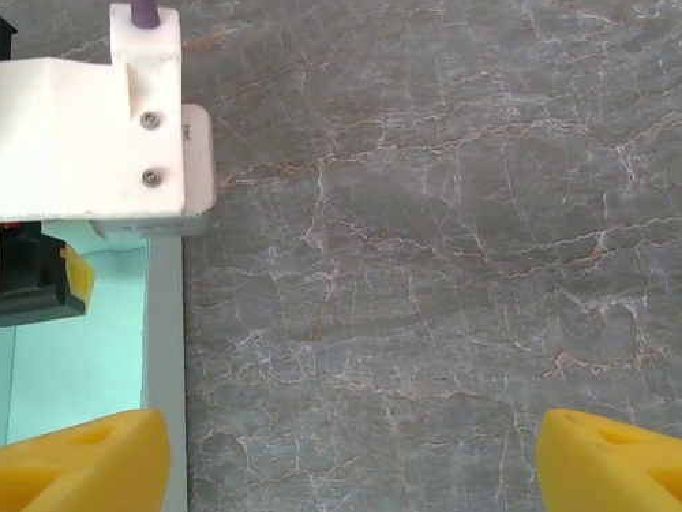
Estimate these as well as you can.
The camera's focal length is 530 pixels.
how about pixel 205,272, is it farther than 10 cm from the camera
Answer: yes
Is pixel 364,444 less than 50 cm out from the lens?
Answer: yes
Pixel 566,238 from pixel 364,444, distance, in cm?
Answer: 12.9 cm
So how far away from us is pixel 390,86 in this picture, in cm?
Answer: 28.3 cm
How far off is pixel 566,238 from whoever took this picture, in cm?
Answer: 24.0 cm
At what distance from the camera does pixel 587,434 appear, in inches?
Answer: 3.1 in
